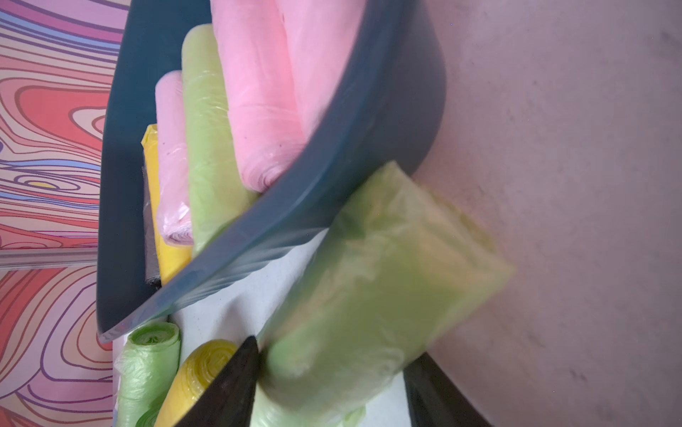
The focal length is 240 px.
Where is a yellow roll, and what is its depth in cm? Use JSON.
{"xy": [207, 360], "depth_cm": 16.4}
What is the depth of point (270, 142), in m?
0.112
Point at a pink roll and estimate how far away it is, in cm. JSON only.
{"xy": [173, 215], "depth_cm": 16.3}
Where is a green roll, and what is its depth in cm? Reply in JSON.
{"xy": [221, 199], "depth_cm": 13.4}
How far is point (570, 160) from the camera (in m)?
0.074
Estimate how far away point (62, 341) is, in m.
0.548
